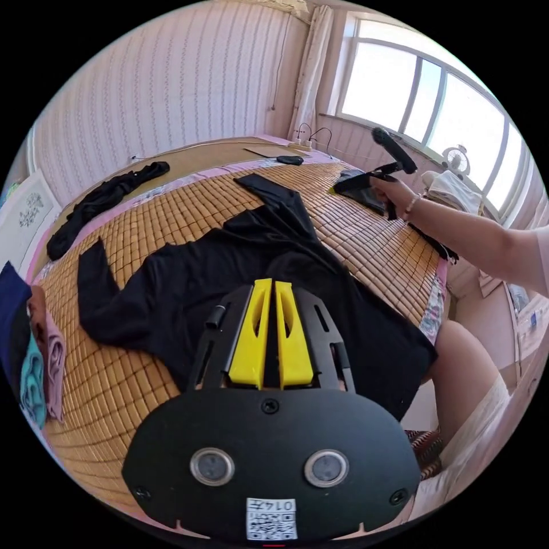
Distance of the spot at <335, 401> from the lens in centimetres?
Around 5 cm.
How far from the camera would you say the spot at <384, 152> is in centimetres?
Somewhere near 119 cm.
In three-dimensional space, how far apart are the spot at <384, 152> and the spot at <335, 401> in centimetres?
Around 217 cm, point to point.
